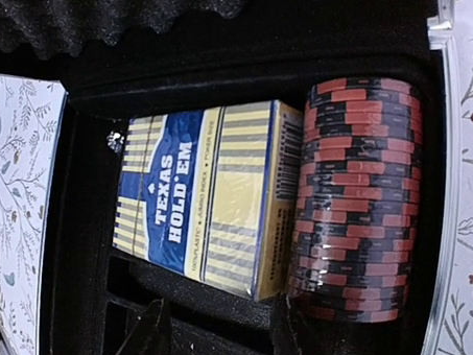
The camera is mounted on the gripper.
In this image, how far are the gripper's fingertips from the flowered table cloth seen at <6, 172>? Roughly 11.9 inches.
